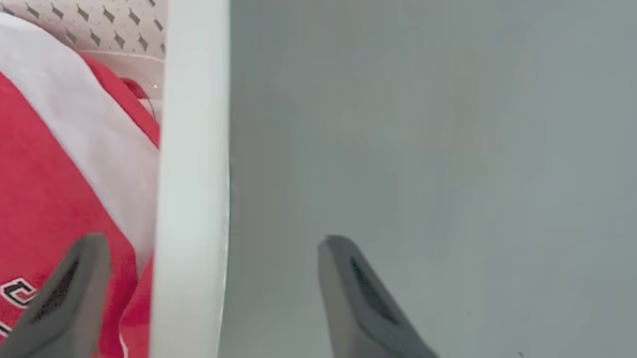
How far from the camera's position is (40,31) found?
0.593 ft

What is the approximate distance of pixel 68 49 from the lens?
0.597ft

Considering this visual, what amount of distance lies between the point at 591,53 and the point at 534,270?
9.3 cm

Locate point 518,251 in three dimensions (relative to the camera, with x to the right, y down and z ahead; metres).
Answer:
(0.081, 0.031, 0.239)

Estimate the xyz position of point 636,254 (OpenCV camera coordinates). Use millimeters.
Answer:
(126, 31, 240)

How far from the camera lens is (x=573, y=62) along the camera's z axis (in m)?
0.246

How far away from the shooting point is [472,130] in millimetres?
233

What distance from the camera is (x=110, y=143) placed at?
17.3 centimetres

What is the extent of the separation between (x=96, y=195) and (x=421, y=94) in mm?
130

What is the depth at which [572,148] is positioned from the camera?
244 mm

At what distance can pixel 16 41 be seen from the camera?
17.5cm

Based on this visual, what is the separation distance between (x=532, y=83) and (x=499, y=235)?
6.4 cm

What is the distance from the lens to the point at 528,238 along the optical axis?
24.0 centimetres

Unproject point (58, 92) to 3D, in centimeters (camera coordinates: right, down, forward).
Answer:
(-9.1, -3.1, 17.3)

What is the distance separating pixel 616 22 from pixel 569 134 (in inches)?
2.02

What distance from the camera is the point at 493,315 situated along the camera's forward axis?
235 millimetres
